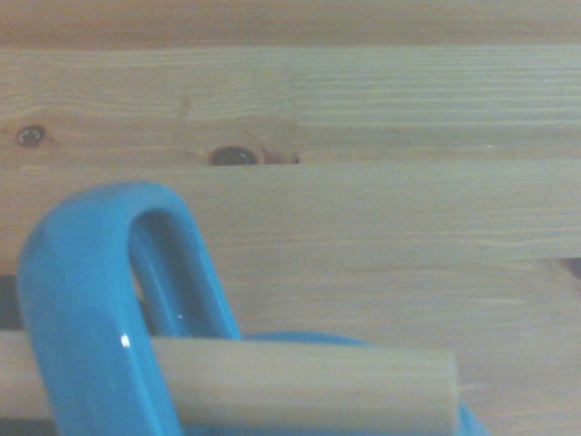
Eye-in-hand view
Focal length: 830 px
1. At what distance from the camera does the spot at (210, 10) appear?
374 mm
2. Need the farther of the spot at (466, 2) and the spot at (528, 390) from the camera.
The spot at (466, 2)
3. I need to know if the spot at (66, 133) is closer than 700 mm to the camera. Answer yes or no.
Yes
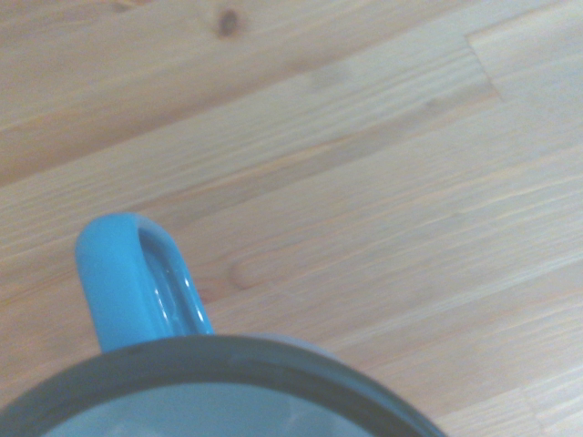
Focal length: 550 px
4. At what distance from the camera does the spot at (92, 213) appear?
306 mm
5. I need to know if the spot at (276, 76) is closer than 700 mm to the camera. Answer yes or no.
Yes
